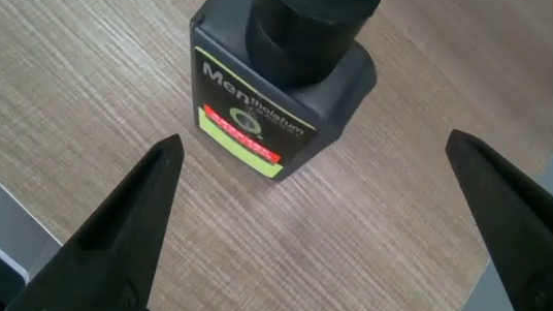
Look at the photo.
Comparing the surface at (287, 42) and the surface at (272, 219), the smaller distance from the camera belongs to the surface at (287, 42).
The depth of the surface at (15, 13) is 199 mm.
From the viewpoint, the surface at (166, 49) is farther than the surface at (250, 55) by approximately 107 mm.
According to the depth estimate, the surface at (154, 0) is 218 mm from the camera.
